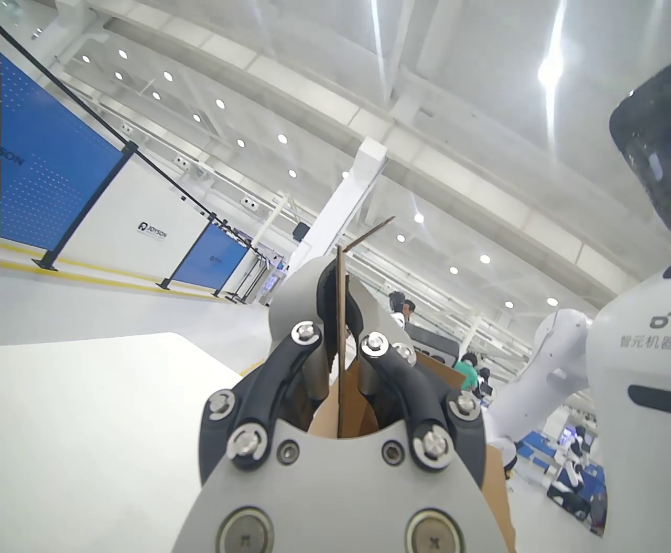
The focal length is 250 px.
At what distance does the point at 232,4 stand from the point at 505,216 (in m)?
4.885

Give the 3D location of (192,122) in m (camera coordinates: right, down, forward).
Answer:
(-3.451, -3.529, 5.537)

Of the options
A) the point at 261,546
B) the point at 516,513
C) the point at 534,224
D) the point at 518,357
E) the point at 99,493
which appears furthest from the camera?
the point at 518,357

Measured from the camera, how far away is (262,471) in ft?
0.179

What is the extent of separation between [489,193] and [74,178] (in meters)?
4.383

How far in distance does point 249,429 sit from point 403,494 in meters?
0.038

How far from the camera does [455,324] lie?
19.268ft

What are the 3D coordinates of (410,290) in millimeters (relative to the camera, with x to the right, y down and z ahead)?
(1581, 331, 5865)

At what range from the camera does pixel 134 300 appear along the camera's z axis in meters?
2.252

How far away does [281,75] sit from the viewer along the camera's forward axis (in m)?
3.660

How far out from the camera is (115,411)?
0.348 metres

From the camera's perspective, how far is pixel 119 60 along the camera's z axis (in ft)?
14.929

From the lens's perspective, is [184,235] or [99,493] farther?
[184,235]

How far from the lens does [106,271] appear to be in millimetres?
2251

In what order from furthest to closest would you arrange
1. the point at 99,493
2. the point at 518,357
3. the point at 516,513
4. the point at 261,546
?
the point at 518,357 > the point at 516,513 > the point at 99,493 > the point at 261,546

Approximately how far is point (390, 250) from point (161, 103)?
620.3 centimetres

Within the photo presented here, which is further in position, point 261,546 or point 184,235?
point 184,235

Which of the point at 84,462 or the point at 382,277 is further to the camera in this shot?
the point at 382,277

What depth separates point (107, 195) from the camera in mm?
1883

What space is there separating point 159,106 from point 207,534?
25.626 feet

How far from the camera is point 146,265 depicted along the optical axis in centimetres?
262.5

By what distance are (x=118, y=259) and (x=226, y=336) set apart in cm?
133.1

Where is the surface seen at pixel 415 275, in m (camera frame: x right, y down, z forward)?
(1.683, -0.023, 5.756)
